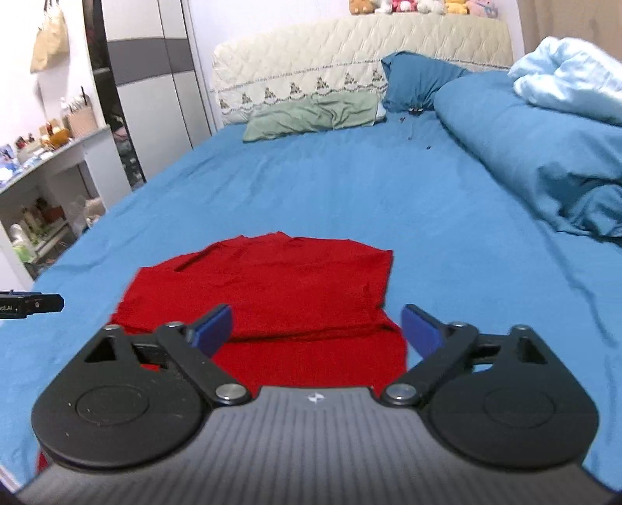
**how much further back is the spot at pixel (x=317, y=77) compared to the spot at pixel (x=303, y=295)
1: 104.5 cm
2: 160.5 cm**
1

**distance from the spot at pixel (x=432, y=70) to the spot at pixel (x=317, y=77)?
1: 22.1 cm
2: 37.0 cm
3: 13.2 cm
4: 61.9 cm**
4

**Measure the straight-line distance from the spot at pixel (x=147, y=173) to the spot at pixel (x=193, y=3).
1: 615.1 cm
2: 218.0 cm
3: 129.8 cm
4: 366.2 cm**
3

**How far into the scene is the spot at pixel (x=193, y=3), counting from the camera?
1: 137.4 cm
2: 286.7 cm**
1

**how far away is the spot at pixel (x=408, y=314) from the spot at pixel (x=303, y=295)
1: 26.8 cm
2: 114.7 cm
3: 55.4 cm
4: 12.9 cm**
1

